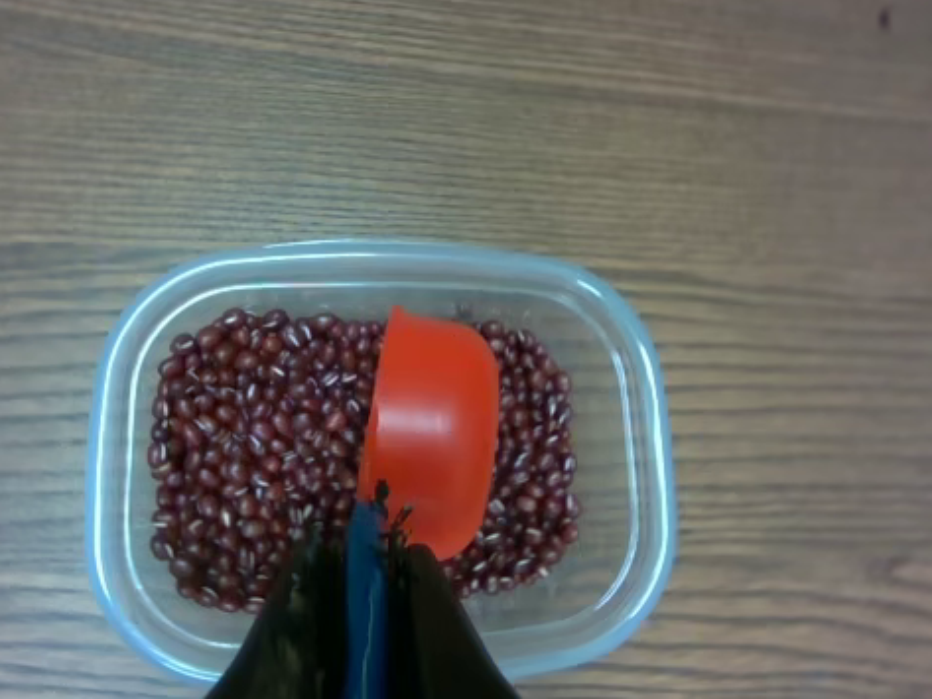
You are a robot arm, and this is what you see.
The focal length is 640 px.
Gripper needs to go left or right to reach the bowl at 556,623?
right
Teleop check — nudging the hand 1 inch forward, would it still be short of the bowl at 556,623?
Yes.
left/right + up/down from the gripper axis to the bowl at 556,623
Right 4.8 cm; down 7.4 cm.
